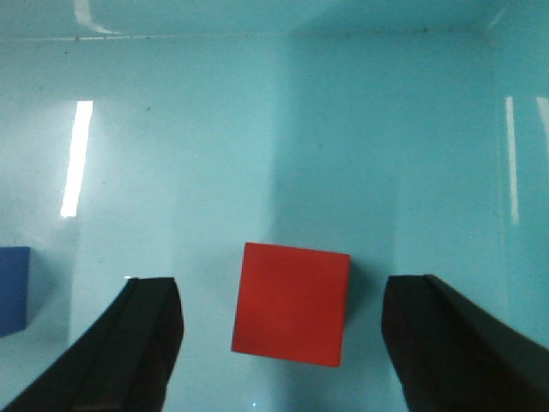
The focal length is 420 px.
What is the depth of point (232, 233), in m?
0.178
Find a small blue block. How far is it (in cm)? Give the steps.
Pixel: (13, 290)
Endpoints: (15, 246), (15, 332)
Apparent size = 332 - 246 = 86 px
True size ≈ 3.5 cm
Distance from the camera = focal length × true size / apparent size = 420 × 3.5 / 86 = 17.1 cm
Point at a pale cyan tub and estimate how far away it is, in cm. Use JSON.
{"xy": [257, 129], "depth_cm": 18.3}
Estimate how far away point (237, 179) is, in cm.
18.1
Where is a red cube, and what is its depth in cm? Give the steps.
Pixel: (291, 305)
Endpoints: (285, 359), (299, 248)
Apparent size = √((299 - 285)² + (359 - 248)²) = 112 px
True size ≈ 3.5 cm
Distance from the camera = focal length × true size / apparent size = 420 × 3.5 / 112 = 13.1 cm
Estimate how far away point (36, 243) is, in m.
0.184
